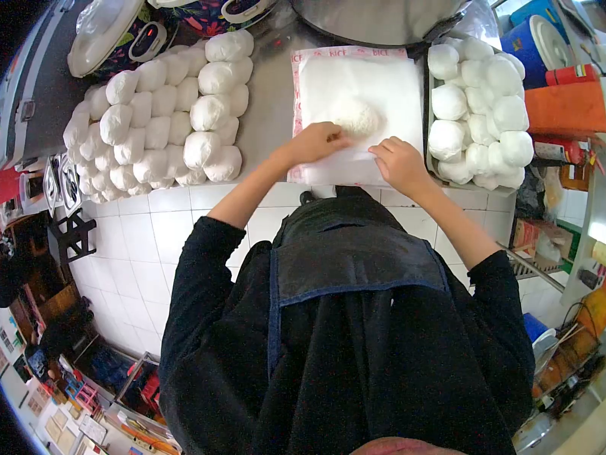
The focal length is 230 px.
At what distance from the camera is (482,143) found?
34.3cm

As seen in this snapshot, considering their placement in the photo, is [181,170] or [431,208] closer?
[431,208]

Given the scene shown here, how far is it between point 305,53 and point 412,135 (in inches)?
11.36

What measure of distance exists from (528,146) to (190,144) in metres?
0.66

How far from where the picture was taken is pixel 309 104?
42.6cm

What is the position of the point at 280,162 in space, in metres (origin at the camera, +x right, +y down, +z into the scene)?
(-0.037, -0.104, 0.364)

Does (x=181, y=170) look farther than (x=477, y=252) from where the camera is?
Yes

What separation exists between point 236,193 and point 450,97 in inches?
17.39

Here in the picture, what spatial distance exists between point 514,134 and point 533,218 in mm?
1318

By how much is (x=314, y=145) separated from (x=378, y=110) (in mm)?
169

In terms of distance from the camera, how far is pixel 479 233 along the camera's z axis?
1.097ft

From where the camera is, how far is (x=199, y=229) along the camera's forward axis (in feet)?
1.10

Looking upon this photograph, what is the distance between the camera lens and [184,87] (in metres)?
0.37

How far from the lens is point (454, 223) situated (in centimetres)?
34.4

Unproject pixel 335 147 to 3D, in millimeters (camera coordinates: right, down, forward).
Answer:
(56, -142, 393)

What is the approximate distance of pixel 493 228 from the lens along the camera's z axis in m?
1.23

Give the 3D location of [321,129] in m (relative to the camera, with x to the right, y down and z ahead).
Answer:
(0.029, -0.169, 0.378)

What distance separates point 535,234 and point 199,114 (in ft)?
5.63

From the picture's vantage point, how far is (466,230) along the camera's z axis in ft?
1.11

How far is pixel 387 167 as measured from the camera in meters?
0.36
